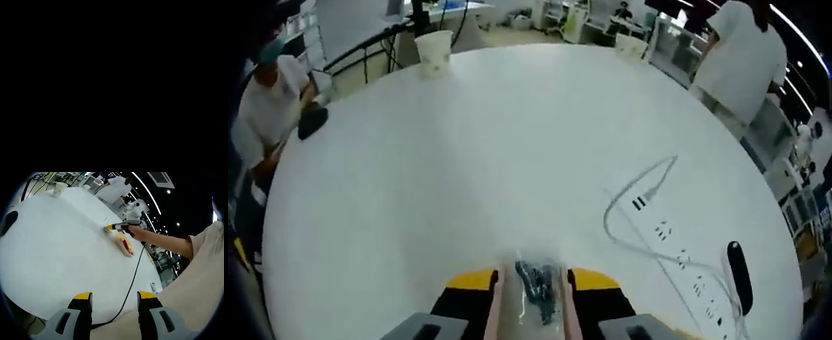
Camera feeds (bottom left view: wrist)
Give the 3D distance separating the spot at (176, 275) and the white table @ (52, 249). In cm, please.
around 638.3 centimetres

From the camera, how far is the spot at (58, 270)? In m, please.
around 0.141 metres

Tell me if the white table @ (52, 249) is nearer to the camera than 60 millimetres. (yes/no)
no

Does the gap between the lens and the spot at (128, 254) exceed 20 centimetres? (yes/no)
yes

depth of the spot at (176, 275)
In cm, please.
around 398.9 centimetres

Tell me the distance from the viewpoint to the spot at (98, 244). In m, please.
around 0.314 metres

